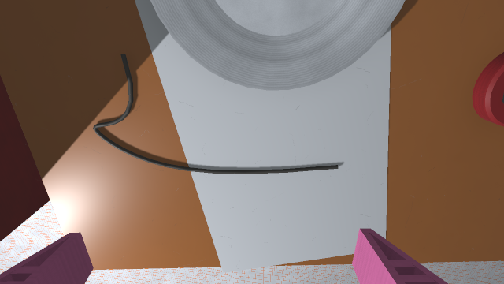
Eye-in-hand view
| the point at (473, 51) up/down from approach axis (gripper frame) | Up 49 millimeters |
| gap fingertips the point at (483, 181) | 416 millimeters |
| sideways move to the point at (473, 51) | Right 259 millimeters |
| the point at (179, 203) lateral side relative to the gripper | Left |
